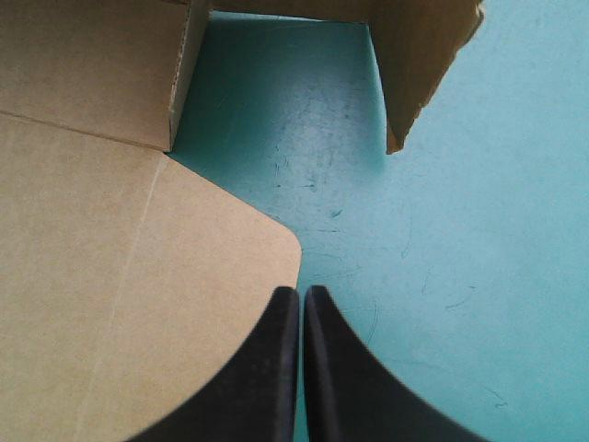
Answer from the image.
Question: What's the depth to the spot at pixel (527, 77)?
Options: 58.0 centimetres | 7.5 centimetres | 14.8 centimetres | 29.3 centimetres
Answer: 29.3 centimetres

Question: What's the range from the camera to the spot at pixel (336, 143)?
Options: 28.4 centimetres | 55.7 centimetres
Answer: 28.4 centimetres

Question: The spot at pixel (477, 159) is how far from the camera?
Options: 14.0 centimetres | 28.3 centimetres
Answer: 28.3 centimetres

Question: Can you measure the spot at pixel (477, 159) to the spot at pixel (527, 77)?
Options: 4.4 centimetres | 3.0 centimetres | 2.0 centimetres | 6.5 centimetres
Answer: 6.5 centimetres

Question: How far is the spot at pixel (383, 314) from me, looking through this camera?
Options: 17.8 centimetres | 26.4 centimetres
Answer: 26.4 centimetres

